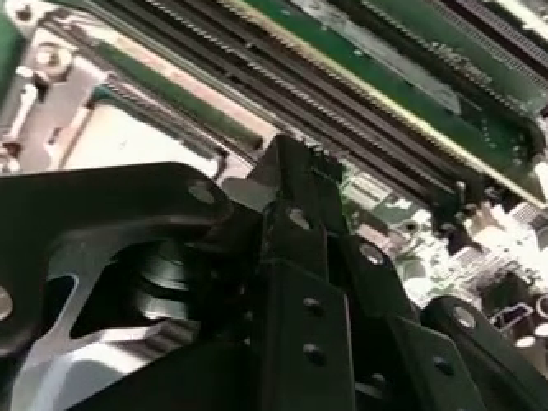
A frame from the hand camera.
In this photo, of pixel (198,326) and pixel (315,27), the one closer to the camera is pixel (198,326).
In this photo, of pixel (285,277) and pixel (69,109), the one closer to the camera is pixel (285,277).
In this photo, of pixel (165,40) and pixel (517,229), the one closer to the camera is pixel (165,40).
